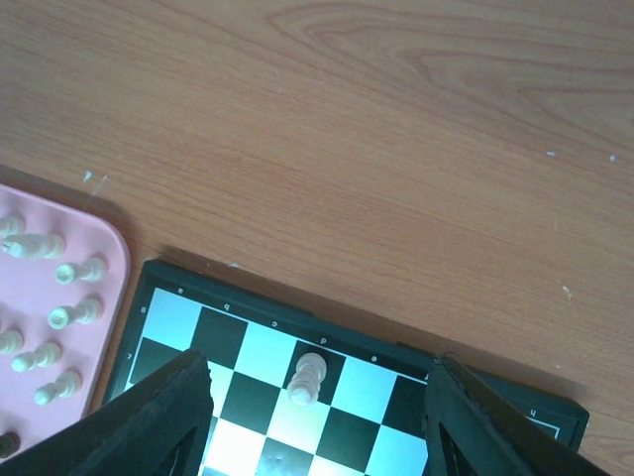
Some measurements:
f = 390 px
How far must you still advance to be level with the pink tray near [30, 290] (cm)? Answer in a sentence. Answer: Moving straight along its axis, the tool tip reaches the level of the pink tray near [30, 290] after 15.2 centimetres.
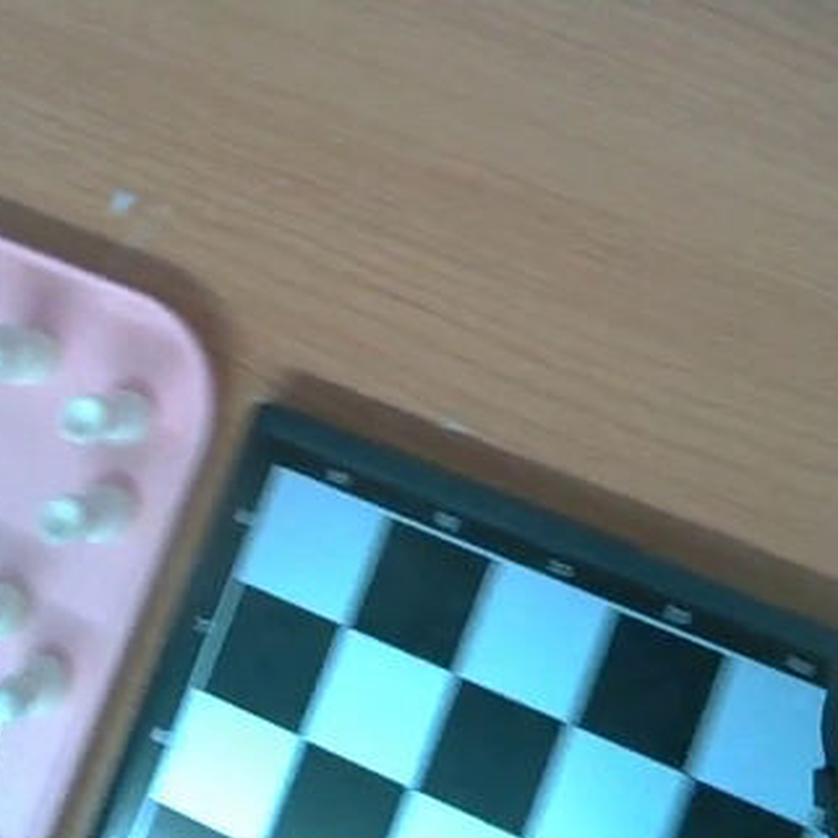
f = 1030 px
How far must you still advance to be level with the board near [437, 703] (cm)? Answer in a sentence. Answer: Moving straight along its axis, the tool tip reaches the level of the board near [437, 703] after 12.2 centimetres.
